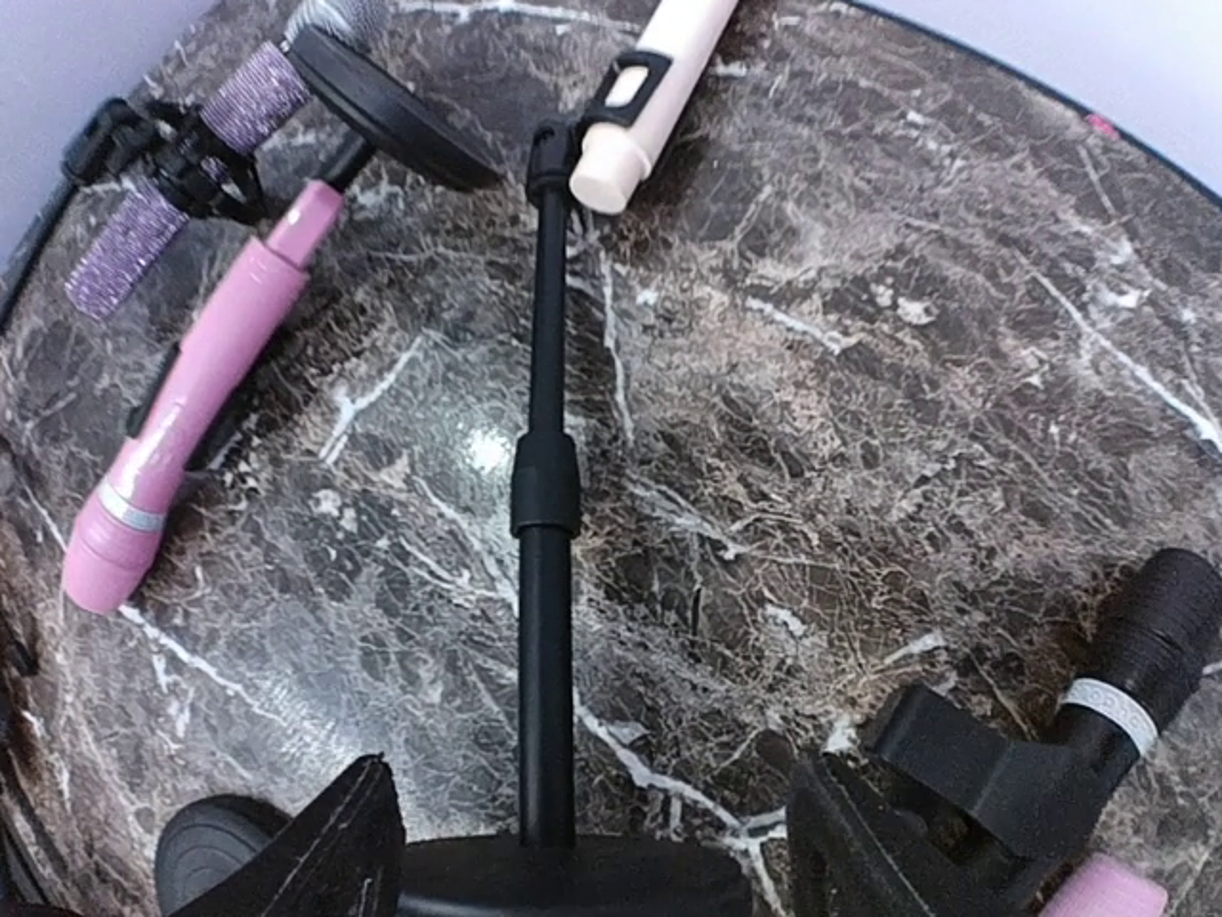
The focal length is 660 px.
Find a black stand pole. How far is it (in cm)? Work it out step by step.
Position in the image: (545, 467)
Edge pixels: (512, 485), (579, 485)
Apparent size = 579 − 512 = 67 px
True size ≈ 2.1 cm
Distance from the camera = focal length × true size / apparent size = 660 × 2.1 / 67 = 20.7 cm
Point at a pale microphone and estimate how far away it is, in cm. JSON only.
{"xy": [631, 123], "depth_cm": 23.6}
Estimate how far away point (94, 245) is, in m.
0.277
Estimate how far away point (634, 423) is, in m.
0.247
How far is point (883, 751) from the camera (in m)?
0.166
